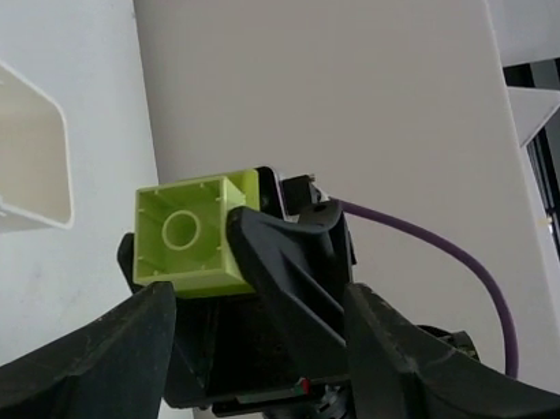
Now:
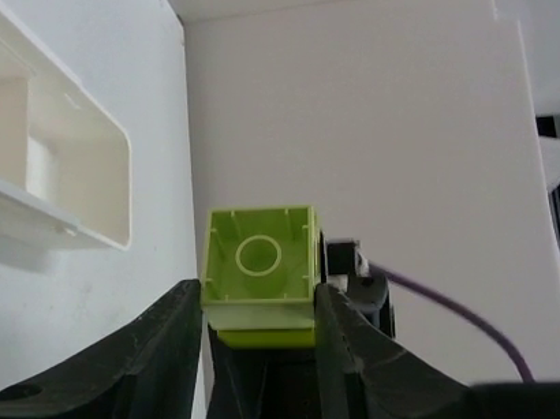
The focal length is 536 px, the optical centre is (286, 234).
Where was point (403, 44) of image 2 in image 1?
out of view
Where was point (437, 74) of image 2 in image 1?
[398, 26]
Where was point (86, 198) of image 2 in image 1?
[22, 178]
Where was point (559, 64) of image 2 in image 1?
[526, 9]
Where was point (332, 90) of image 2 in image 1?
[292, 52]
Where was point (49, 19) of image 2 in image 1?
out of view
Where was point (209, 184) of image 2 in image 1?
[174, 159]
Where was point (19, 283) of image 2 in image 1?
out of view
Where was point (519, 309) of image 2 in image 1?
[496, 260]
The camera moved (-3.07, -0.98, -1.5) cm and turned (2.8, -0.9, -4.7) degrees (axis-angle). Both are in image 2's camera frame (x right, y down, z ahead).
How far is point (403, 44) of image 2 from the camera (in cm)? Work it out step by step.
Same point in image 1: out of view, so can't triangulate
Estimated depth ≈ 86.3 cm
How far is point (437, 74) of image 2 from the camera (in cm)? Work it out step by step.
Same point in image 1: (398, 26)
Lens distortion: small
Without the rotation = (398, 26) rotated by (-2.8, 0.9, 4.7) degrees = (420, 65)
Disparity in x = 420 - 437 = -17 px
Pixels from centre = 420 - 286 = 134 px
Depth = (focal length * move right - pixels from centre * move ahead) / disparity = (536 * (-3.07) - 134 * (-1.5)) / (-17) = (-1645.52 - (-201)) / (-17) = -1444.52 / (-17) = 85.0 cm
